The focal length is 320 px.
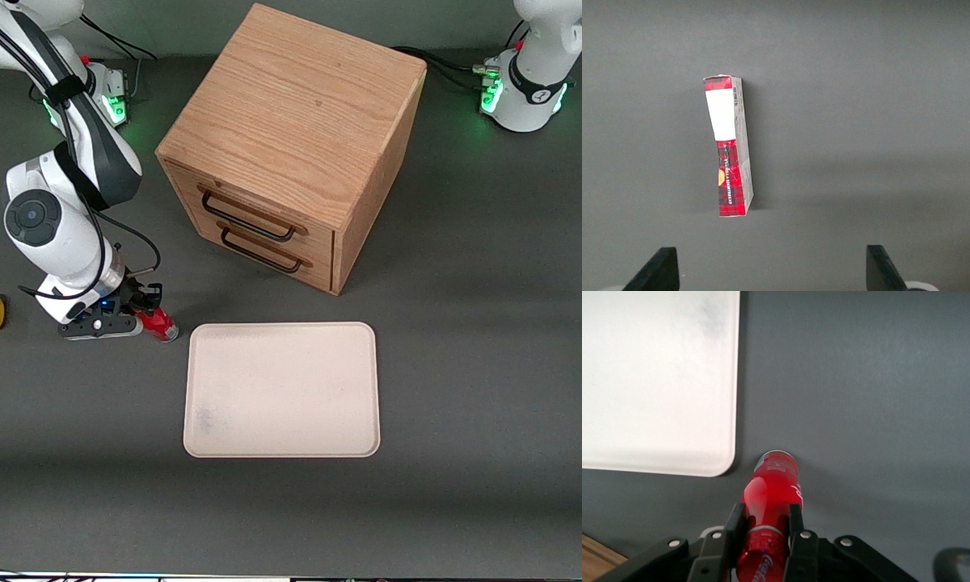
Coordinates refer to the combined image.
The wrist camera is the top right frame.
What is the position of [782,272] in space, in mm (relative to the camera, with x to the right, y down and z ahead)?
(12, 231, 587)

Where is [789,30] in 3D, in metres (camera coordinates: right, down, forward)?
(0.022, -0.182, 0.510)

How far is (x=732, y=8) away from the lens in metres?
0.51

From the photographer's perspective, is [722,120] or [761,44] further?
[761,44]

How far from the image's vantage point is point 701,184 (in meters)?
0.56

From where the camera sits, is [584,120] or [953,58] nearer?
[953,58]

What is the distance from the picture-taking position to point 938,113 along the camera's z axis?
1.705 feet

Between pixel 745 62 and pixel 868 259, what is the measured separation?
0.44 meters

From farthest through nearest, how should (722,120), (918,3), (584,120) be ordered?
(584,120)
(918,3)
(722,120)

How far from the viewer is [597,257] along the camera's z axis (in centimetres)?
59.9

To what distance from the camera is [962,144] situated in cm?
52.8

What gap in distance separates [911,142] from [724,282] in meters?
0.42

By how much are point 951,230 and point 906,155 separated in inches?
6.42

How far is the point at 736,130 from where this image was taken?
0.47 m

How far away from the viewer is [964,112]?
0.52 meters

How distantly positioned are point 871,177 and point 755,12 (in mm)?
330

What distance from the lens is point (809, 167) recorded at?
0.55 metres

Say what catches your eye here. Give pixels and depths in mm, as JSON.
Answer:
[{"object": "red-and-grey carton", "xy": [729, 146], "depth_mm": 475}]
